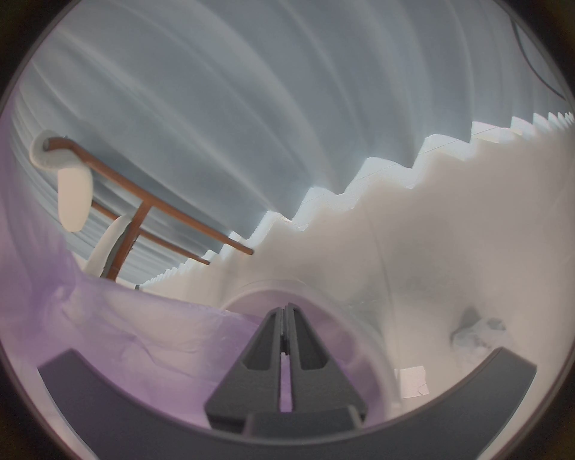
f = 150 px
The image puts the spot at (205, 108) at a depth of 23.8 cm.
The image puts the spot at (153, 146) at a depth of 29.4 cm.
The image puts the spot at (182, 230) at a depth of 53.0 cm.
The image puts the spot at (279, 119) at a depth of 27.1 cm.
The image puts the spot at (350, 216) at a depth of 38.5 cm.
